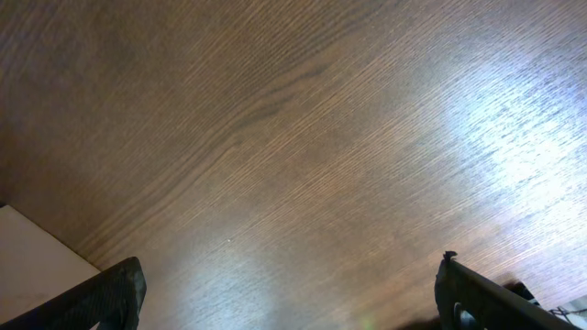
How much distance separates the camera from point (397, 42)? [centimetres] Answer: 22.7 centimetres from the camera.
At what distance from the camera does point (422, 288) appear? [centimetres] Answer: 33.6 centimetres from the camera.
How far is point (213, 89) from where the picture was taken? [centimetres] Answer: Point (213, 89) sits about 25.0 centimetres away.
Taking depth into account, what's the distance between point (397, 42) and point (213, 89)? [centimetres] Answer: Around 15.2 centimetres, point to point.
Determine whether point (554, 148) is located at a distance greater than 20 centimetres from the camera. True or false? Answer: True
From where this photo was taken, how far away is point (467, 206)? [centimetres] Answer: Approximately 28.7 centimetres.
